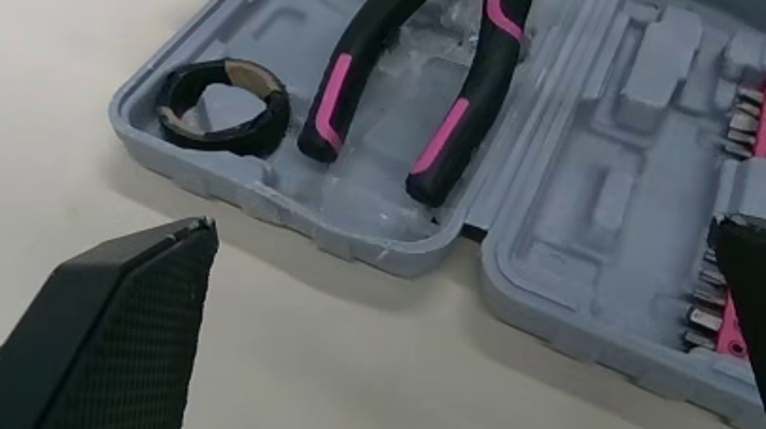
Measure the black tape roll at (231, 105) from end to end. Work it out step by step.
Real span ≈ 4.3 cm
Endpoints: (160, 96), (289, 114)
Span in the image = √((289 − 160)² + (114 − 96)²) = 130 px
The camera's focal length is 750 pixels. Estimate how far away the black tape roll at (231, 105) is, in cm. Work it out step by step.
Distance from the camera = focal length × real span ÷ span in the image = 750 × 4.3 ÷ 130 = 24.8 cm
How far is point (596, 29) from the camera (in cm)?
27.9
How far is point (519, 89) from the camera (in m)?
0.260
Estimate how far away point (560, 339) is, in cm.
20.0
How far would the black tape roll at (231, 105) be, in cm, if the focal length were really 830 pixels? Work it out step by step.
Distance from the camera = focal length × real span ÷ span in the image = 830 × 4.3 ÷ 130 = 27.5 cm
